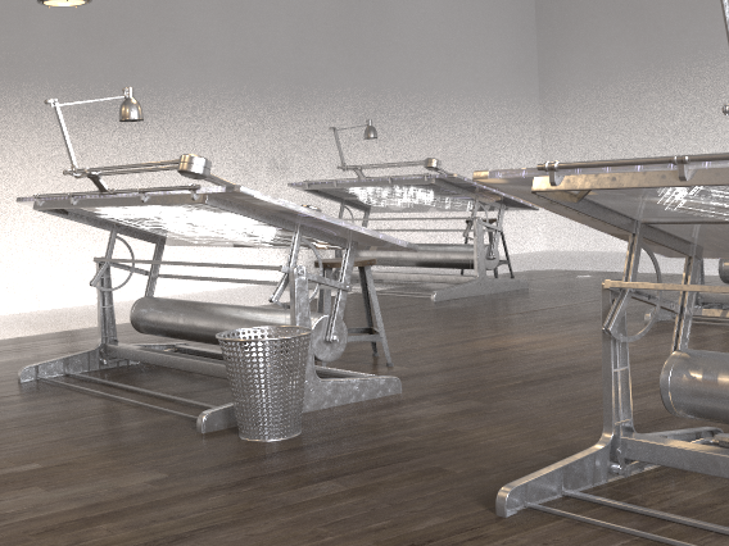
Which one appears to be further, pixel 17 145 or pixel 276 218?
pixel 17 145

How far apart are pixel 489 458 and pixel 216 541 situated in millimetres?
1072

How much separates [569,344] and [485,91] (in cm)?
667

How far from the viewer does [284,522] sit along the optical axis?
3.06 m

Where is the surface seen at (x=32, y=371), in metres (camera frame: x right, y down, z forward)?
(-1.65, 0.49, 5.59)

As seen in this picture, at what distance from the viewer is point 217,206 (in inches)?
169

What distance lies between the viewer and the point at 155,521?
312 cm

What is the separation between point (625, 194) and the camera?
117 inches

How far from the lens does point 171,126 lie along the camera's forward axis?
9.77m

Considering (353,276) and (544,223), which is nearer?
(353,276)

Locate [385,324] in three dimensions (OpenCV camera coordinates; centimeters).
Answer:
(13, 32, 704)

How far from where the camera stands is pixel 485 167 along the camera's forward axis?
40.0ft

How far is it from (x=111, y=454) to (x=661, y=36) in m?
8.90

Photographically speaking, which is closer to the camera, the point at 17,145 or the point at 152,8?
the point at 17,145

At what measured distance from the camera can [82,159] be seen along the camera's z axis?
9253 mm

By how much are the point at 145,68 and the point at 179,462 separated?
252 inches

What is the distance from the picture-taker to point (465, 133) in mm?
11997

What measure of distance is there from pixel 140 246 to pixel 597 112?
523 centimetres

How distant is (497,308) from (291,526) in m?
4.76

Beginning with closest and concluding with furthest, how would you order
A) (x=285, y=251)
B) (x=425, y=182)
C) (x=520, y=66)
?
(x=425, y=182), (x=285, y=251), (x=520, y=66)

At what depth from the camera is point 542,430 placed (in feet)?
13.2

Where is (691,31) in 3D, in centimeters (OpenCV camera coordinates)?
(316, -235, 1113)

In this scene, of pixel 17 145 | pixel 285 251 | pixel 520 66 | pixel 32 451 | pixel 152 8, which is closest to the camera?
pixel 32 451
